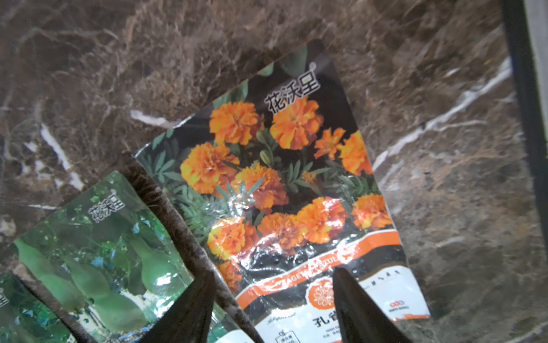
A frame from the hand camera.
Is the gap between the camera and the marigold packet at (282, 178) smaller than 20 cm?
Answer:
yes
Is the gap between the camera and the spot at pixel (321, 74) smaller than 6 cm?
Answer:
no
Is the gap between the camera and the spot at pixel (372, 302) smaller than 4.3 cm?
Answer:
no
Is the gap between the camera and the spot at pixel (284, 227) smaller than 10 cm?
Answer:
no
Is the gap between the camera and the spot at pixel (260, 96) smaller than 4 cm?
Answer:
no
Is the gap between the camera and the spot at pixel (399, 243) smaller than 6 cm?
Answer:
no
